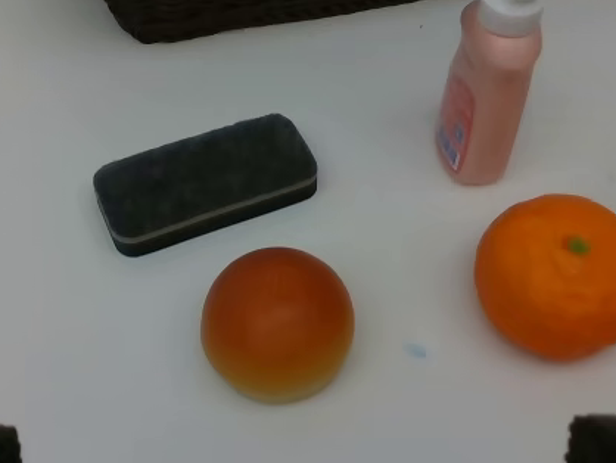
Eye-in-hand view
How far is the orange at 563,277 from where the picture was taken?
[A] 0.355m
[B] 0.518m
[A] 0.355m
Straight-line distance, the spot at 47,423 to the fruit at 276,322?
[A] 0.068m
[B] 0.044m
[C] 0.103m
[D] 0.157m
[C] 0.103m
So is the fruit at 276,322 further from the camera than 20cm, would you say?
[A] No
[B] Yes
[B] Yes
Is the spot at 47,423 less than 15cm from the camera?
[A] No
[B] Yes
[A] No
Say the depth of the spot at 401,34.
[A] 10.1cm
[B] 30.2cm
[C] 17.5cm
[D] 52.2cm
[D] 52.2cm
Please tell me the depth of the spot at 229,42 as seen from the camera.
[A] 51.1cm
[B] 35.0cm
[A] 51.1cm
